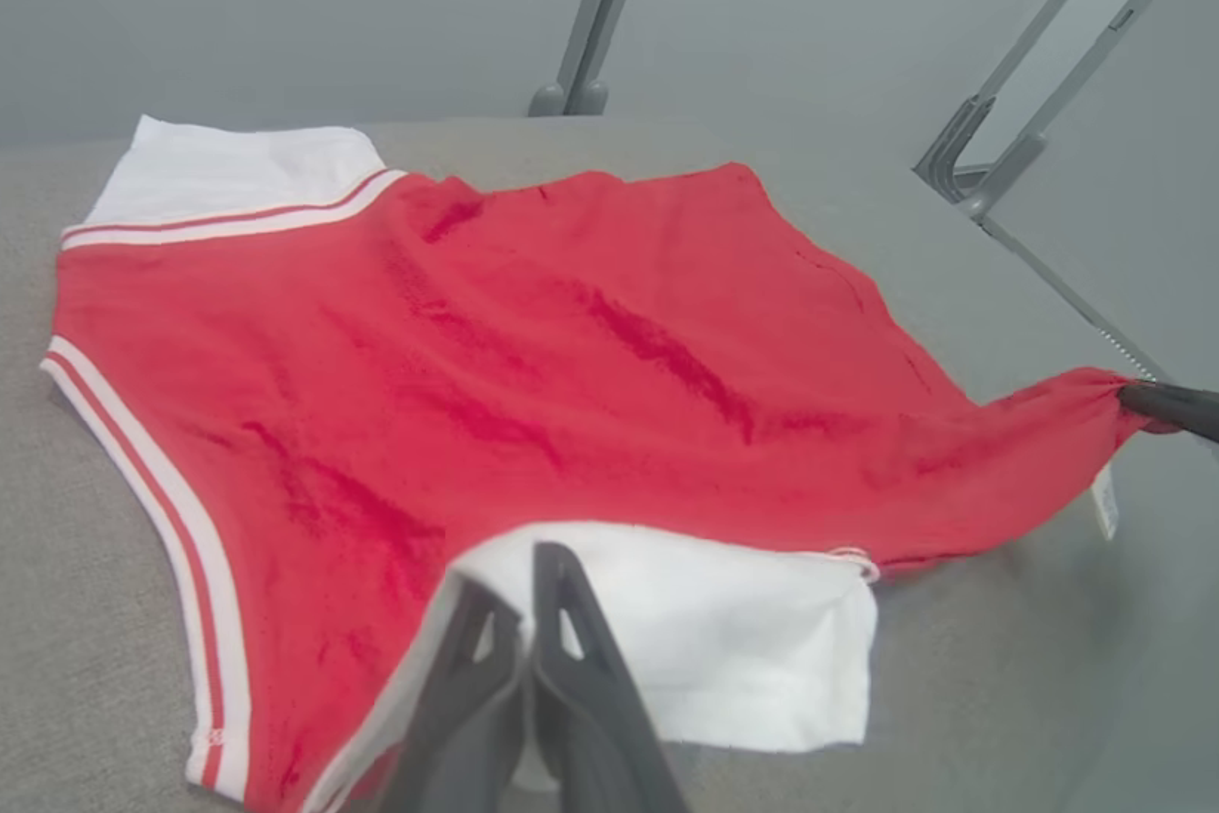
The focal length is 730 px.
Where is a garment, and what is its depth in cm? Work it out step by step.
Pixel: (392, 366)
Endpoints: (116, 461), (1000, 542)
Span in pixels = √((1000 - 116)² + (542 - 461)²) = 888 px
Real span ≈ 35.0 cm
Distance = focal length · real span / span in pixels = 730 · 35.0 / 888 = 28.8 cm
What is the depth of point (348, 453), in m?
0.259
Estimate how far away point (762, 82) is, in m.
0.971
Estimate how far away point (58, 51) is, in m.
0.532
